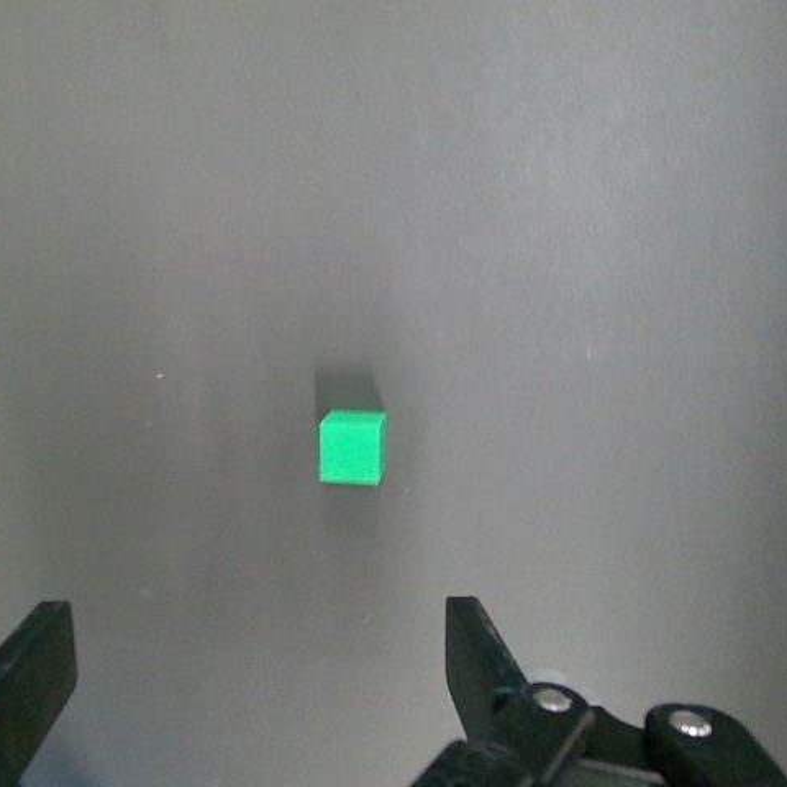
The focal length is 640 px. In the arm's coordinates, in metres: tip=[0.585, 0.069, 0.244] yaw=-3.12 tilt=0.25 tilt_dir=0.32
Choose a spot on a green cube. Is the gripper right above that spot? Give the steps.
Green cube: at (353, 435)
Going straight down, the gripper lands at: (372, 447)
Error right in the image ≈ -0.011 m
Error up in the image ≈ 0.007 m
Image right, in the arm's axes = (cos(yaw), sin(yaw)) = (cos(-3.12), sin(-3.12)) = (-1.000, -0.022)
Image up, in the arm's axes = (-sin(yaw), cos(yaw)) = (0.022, -1.000)
Move = error right * image right + error up * image up = -0.011 * (-1.000, -0.022) + 0.007 * (0.022, -1.000) = (0.011, -0.007) m
Goal = tip + move = (0.585, 0.069) + (0.011, -0.007) = (0.596, 0.062) m
Distance to move = sqrt(0.011^2 + (-0.007)^2) = 0.013 m
Lined up (within 0.02 m)? 0.013 < 0.02, so yes
